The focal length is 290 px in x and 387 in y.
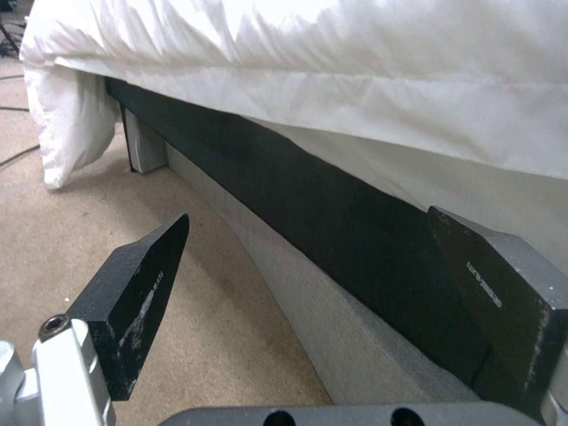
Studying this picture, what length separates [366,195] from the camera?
315mm

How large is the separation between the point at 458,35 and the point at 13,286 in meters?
0.800

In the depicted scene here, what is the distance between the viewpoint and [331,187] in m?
0.347

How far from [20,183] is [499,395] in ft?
3.731

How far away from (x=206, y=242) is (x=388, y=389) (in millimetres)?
512

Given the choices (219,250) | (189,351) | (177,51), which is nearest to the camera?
(177,51)

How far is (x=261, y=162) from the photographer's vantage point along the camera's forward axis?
0.428 m

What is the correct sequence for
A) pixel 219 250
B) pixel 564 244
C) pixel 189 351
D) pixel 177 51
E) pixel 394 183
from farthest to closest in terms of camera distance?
1. pixel 219 250
2. pixel 189 351
3. pixel 177 51
4. pixel 394 183
5. pixel 564 244

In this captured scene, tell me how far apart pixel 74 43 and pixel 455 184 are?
2.553ft

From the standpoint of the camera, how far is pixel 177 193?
0.868 m

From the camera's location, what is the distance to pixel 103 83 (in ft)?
2.693

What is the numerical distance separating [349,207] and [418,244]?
8.2 cm

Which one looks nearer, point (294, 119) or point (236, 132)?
point (294, 119)

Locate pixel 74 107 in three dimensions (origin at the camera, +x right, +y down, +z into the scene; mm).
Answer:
(-568, -210, 769)

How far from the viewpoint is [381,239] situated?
317 millimetres

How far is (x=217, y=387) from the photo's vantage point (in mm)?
480

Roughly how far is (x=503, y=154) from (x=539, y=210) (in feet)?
0.151

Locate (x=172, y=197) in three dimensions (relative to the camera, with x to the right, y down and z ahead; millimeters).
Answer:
(-331, -30, 848)

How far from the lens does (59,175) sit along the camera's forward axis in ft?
2.623

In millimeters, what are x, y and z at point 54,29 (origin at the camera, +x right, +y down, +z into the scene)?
(-518, -306, 640)

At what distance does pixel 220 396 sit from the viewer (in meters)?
0.472

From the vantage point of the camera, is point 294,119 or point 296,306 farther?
point 296,306

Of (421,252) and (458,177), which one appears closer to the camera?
(458,177)
